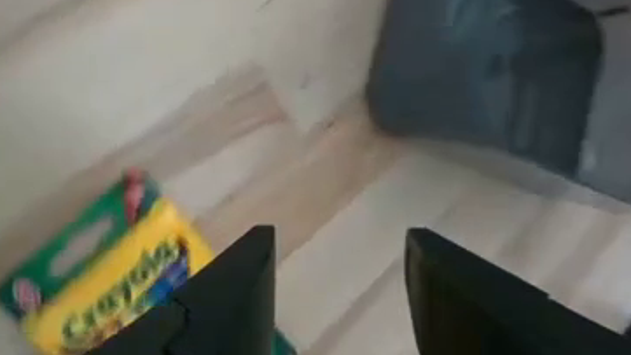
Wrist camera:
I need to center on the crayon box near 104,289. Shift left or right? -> Left.
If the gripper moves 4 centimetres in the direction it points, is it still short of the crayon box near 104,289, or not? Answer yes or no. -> Yes.
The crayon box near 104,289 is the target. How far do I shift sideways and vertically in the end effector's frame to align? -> Left 8.4 centimetres, down 7.2 centimetres.
